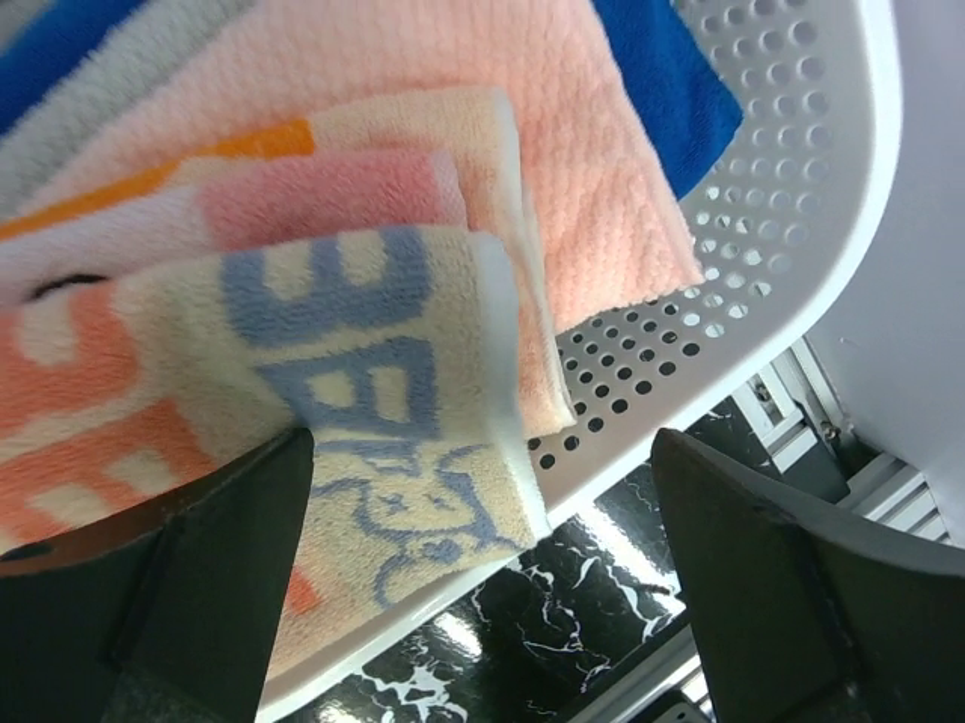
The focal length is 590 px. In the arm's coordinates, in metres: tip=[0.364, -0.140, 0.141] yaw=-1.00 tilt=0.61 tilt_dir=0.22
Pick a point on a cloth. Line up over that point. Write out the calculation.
Cloth: pixel (153, 44)
Going straight down, the gripper lands at: (478, 439)
Error right in the picture: about -0.072 m
Error up in the picture: about 0.097 m
Picture right, in the arm's axes = (cos(yaw), sin(yaw)) = (cos(-1.00), sin(-1.00)) = (0.540, -0.841)
Picture up, in the arm's axes = (-sin(yaw), cos(yaw)) = (0.841, 0.540)
Move = error right * picture right + error up * picture up = -0.072 * (0.540, -0.841) + 0.097 * (0.841, 0.540) = (0.043, 0.113) m
New position = tip + move = (0.364, -0.140) + (0.043, 0.113) = (0.407, -0.027) m
Distance to move = sqrt(0.043^2 + 0.113^2) = 0.121 m
Already lined up (within 0.02 m)? 0.121 >= 0.02, so no
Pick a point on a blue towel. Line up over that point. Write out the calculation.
Blue towel: pixel (688, 112)
Going straight down, the gripper lands at: (478, 439)
Error right in the picture: about 0.090 m
Error up in the picture: about 0.087 m
Picture right, in the arm's axes = (cos(yaw), sin(yaw)) = (cos(-1.00), sin(-1.00)) = (0.540, -0.841)
Picture up, in the arm's axes = (-sin(yaw), cos(yaw)) = (0.841, 0.540)
Move = error right * picture right + error up * picture up = 0.090 * (0.540, -0.841) + 0.087 * (0.841, 0.540) = (0.122, -0.029) m
New position = tip + move = (0.364, -0.140) + (0.122, -0.029) = (0.486, -0.169) m
Distance to move = sqrt(0.122^2 + (-0.029)^2) = 0.125 m
Already lined up (within 0.02 m)? 0.125 >= 0.02, so no
